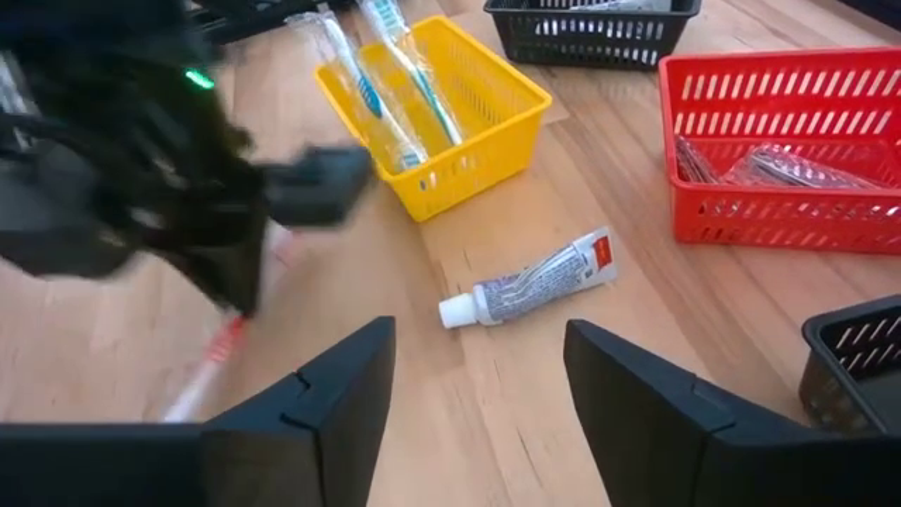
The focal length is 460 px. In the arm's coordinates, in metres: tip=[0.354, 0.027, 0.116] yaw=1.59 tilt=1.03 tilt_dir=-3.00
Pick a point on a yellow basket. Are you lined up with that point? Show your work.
Yellow basket: pixel (499, 103)
Where the gripper would land if lowered straight down: (523, 468)
Error right in the picture: about 0.007 m (measured parallel to the ground, though from here the point appears left of the landing spot)
Error up in the picture: about 0.235 m
Picture right, in the arm's axes = (cos(yaw), sin(yaw)) = (cos(1.59), sin(1.59)) = (-0.019, 1.000)
Picture up, in the arm's axes = (-sin(yaw), cos(yaw)) = (-1.000, -0.019)
Move = error right * picture right + error up * picture up = 0.007 * (-0.019, 1.000) + 0.235 * (-1.000, -0.019) = (-0.235, 0.003) m
Goal = tip + move = (0.354, 0.027) + (-0.235, 0.003) = (0.119, 0.030) m
Distance to move = sqrt((-0.235)^2 + 0.003^2) = 0.235 m
Lined up (within 0.02 m)? 0.235 >= 0.02, so no
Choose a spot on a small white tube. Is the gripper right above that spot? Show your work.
Small white tube: pixel (580, 268)
Where the gripper would land if lowered straight down: (523, 468)
Error right in the picture: about 0.040 m
Error up in the picture: about 0.092 m
Picture right, in the arm's axes = (cos(yaw), sin(yaw)) = (cos(1.59), sin(1.59)) = (-0.019, 1.000)
Picture up, in the arm's axes = (-sin(yaw), cos(yaw)) = (-1.000, -0.019)
Move = error right * picture right + error up * picture up = 0.040 * (-0.019, 1.000) + 0.092 * (-1.000, -0.019) = (-0.093, 0.038) m
Goal = tip + move = (0.354, 0.027) + (-0.093, 0.038) = (0.261, 0.065) m
Distance to move = sqrt((-0.093)^2 + 0.038^2) = 0.100 m
Lined up (within 0.02 m)? 0.100 >= 0.02, so no
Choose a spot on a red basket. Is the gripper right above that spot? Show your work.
Red basket: pixel (811, 100)
Where the gripper would land if lowered straight down: (523, 468)
Error right in the picture: about 0.193 m
Error up in the picture: about 0.191 m
Picture right, in the arm's axes = (cos(yaw), sin(yaw)) = (cos(1.59), sin(1.59)) = (-0.019, 1.000)
Picture up, in the arm's axes = (-sin(yaw), cos(yaw)) = (-1.000, -0.019)
Move = error right * picture right + error up * picture up = 0.193 * (-0.019, 1.000) + 0.191 * (-1.000, -0.019) = (-0.195, 0.189) m
Goal = tip + move = (0.354, 0.027) + (-0.195, 0.189) = (0.159, 0.216) m
Distance to move = sqrt((-0.195)^2 + 0.189^2) = 0.272 m
Lined up (within 0.02 m)? 0.272 >= 0.02, so no
